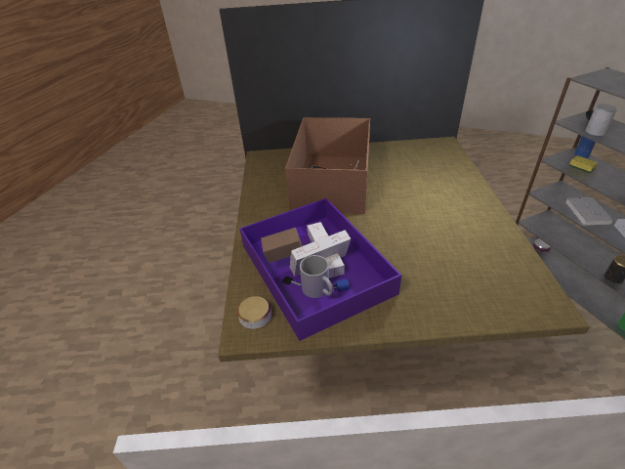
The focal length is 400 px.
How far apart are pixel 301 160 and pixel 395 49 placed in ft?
1.767

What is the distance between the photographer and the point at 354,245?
3.994ft

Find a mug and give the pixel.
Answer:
(315,282)

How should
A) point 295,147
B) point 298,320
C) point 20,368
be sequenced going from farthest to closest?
point 20,368 → point 295,147 → point 298,320

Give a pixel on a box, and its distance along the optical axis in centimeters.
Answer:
(320,249), 109.2 centimeters

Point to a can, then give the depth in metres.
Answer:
(254, 312), 1.012 metres

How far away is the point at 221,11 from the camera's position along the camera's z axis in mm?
1379

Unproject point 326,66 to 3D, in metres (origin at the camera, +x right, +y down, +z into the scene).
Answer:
(0.054, -0.636, 1.519)

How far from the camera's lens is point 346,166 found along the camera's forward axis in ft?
5.206

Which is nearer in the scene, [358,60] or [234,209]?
[358,60]

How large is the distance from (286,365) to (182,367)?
46.7 cm

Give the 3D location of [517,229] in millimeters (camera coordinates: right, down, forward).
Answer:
(642, -17, 1256)

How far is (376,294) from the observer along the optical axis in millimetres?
1026

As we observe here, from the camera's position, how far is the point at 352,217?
134.3 cm

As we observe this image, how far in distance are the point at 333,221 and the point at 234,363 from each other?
0.887 meters

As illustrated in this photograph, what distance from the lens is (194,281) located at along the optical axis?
7.158 ft

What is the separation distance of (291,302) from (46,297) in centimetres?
175.1

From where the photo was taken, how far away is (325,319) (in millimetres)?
983

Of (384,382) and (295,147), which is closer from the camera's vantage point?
(295,147)

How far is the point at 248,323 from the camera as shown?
3.278 feet
